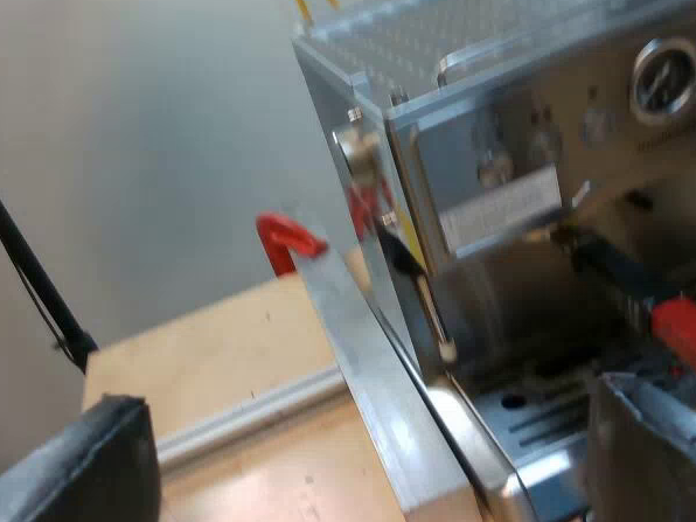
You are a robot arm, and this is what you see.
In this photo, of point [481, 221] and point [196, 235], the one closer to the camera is point [481, 221].
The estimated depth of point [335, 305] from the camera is 72 centimetres.
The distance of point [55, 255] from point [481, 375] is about 90 centimetres.
